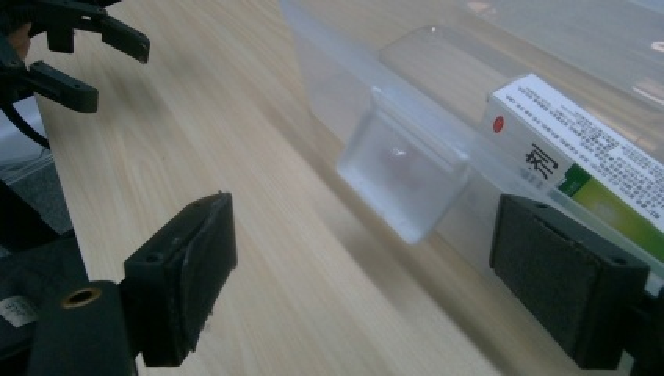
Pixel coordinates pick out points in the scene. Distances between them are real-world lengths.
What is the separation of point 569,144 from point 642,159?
27 mm

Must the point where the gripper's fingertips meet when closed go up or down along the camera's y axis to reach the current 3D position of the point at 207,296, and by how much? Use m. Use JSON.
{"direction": "down", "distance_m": 0.019}

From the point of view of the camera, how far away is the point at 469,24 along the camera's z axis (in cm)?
34.7

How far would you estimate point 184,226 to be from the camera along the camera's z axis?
0.254 feet

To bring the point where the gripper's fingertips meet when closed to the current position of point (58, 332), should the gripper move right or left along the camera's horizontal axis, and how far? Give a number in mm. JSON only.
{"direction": "left", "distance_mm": 52}

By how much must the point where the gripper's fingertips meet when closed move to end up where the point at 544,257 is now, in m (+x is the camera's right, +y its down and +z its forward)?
(0.041, 0.010, -0.033)

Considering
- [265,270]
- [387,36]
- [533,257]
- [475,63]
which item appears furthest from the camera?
[387,36]

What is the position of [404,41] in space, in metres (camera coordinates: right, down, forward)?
(0.074, -0.148, 0.343)

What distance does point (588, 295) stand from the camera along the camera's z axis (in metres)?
0.067

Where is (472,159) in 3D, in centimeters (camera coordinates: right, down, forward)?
(6.1, -1.3, 14.8)

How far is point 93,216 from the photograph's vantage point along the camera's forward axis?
269mm

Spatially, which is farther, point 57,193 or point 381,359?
point 57,193

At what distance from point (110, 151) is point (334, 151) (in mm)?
204

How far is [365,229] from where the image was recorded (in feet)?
0.780

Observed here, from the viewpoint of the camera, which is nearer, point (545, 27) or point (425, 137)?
point (425, 137)

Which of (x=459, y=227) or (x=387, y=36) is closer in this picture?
(x=459, y=227)

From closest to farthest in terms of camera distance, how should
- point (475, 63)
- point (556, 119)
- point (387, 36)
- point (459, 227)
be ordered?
1. point (556, 119)
2. point (459, 227)
3. point (475, 63)
4. point (387, 36)

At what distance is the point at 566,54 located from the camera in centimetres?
30.9

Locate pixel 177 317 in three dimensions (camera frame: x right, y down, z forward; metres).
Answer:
(-0.031, 0.026, 0.067)

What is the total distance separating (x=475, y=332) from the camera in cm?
19.4

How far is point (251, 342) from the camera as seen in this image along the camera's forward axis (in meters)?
0.206

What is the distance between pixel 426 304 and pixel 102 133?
1.051ft

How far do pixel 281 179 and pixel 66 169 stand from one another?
0.650 feet

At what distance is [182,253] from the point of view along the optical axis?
6.8cm

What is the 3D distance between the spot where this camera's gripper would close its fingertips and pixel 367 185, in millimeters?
83

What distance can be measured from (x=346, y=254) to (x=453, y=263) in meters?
0.069

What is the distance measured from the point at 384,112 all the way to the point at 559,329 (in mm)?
122
